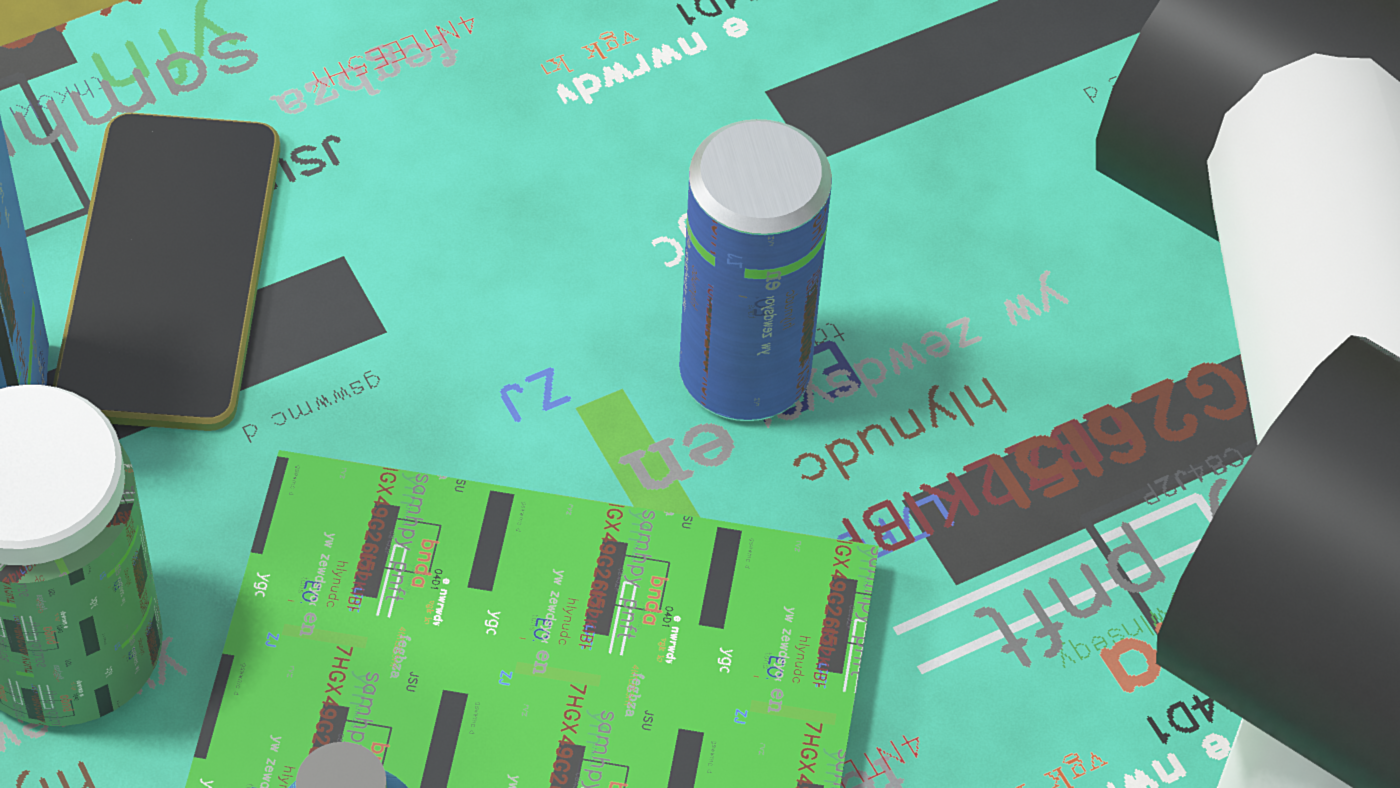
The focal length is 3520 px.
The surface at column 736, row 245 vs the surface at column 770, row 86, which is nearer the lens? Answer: The surface at column 736, row 245
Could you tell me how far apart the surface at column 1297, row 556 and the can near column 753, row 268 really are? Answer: Around 0.46 meters
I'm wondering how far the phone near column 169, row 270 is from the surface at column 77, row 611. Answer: Around 0.22 meters
